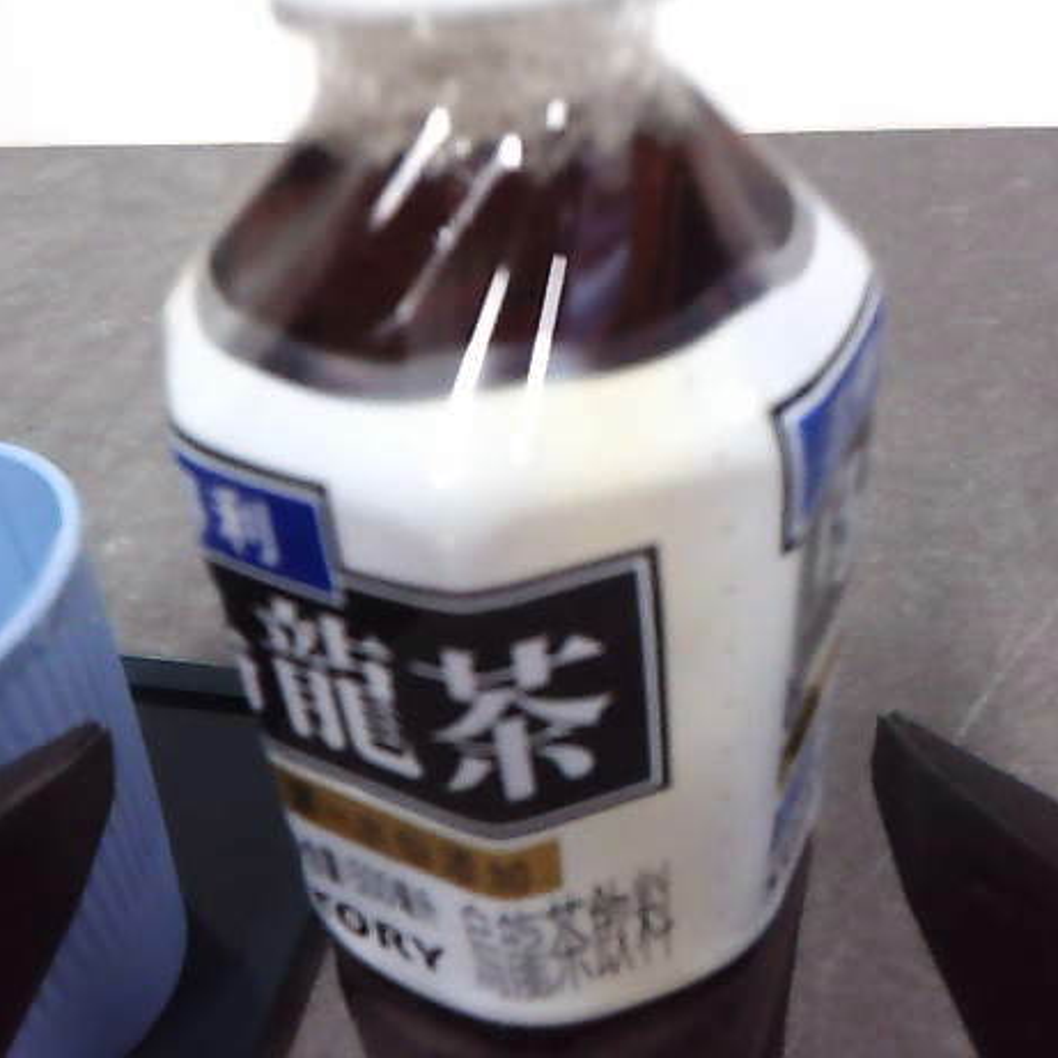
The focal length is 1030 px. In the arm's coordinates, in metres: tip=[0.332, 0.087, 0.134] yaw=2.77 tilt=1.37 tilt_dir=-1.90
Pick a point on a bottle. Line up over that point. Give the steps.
Bottle: at (526, 352)
Going straight down, the gripper lands at: (499, 752)
Error right in the image ≈ 0.010 m
Error up in the image ≈ -0.012 m (measured in the arm's xy plane; from this camera angle, the point appears above the landing spot)
Image right, in the arm's axes = (cos(yaw), sin(yaw)) = (cos(2.77), sin(2.77)) = (-0.932, 0.363)
Image up, in the arm's axes = (-sin(yaw), cos(yaw)) = (-0.363, -0.932)
Move = error right * image right + error up * image up = 0.010 * (-0.932, 0.363) + (-0.012) * (-0.363, -0.932) = (-0.005, 0.015) m
Goal = tip + move = (0.332, 0.087) + (-0.005, 0.015) = (0.327, 0.102) m
Distance to move = sqrt((-0.005)^2 + 0.015^2) = 0.016 m
Already lined up (within 0.02 m)? 0.016 < 0.02, so yes
